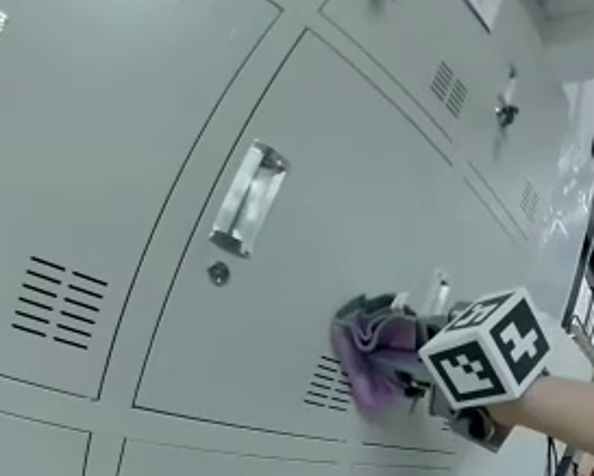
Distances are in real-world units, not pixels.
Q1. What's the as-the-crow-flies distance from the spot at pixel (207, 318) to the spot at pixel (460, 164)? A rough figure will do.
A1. 409mm

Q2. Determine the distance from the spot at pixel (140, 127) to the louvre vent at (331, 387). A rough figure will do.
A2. 328mm

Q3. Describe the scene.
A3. A bank of pale grey metal lockers or cabinets fills most of the tilted view, with recessed handles, keyholes and slotted vents on the doors. At the lower right, an arm reaches in with a device carrying a cube of black-and-white markers, and a purple and grey cloth is held against one door.

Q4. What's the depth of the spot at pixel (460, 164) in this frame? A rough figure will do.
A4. 470mm

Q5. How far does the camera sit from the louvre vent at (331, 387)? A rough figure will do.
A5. 353mm

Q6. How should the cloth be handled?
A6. Grip it firmly and wipe gently.

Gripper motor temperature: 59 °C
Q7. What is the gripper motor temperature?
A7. The gripper motor temperature is 59 °C.

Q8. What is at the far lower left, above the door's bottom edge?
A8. A set of vent slots

